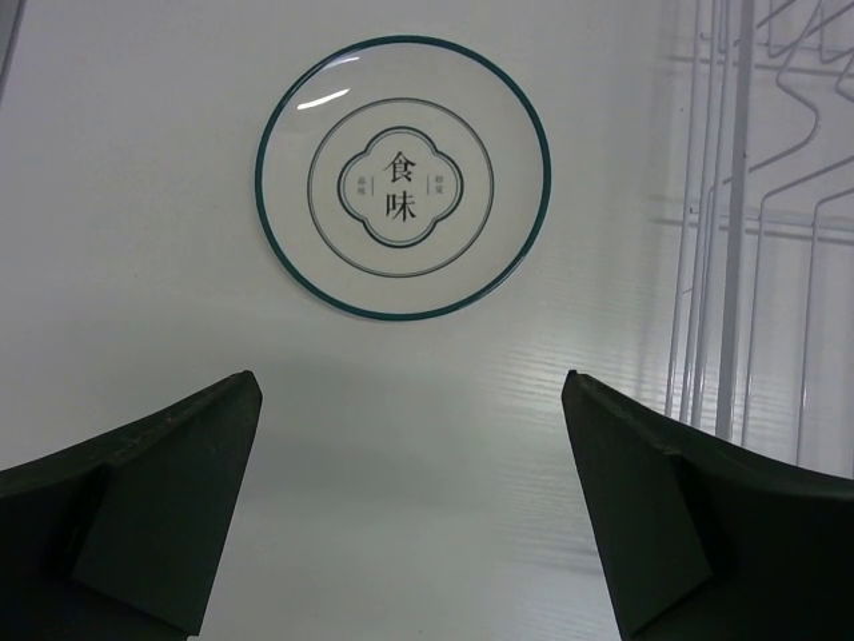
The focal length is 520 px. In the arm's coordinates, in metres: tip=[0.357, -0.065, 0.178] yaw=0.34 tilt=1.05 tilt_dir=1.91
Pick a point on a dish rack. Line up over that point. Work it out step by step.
Dish rack: at (761, 367)
Going straight down, the gripper lands at: (423, 400)
Offset right in the picture ≈ 0.205 m
Offset up in the picture ≈ 0.016 m
Picture right, in the arm's axes = (cos(yaw), sin(yaw)) = (cos(0.34), sin(0.34)) = (0.943, 0.333)
Picture up, in the arm's axes = (-sin(yaw), cos(yaw)) = (-0.333, 0.943)
Move = offset right × picture right + offset up × picture up = 0.205 × (0.943, 0.333) + 0.016 × (-0.333, 0.943) = (0.188, 0.083) m
Target = tip + move = (0.357, -0.065) + (0.188, 0.083) = (0.545, 0.018) m
Length of the move = √(0.188² + 0.083²) = 0.206 m
Lined up before the move (within 0.02 m)? 0.206 ≥ 0.02, so no
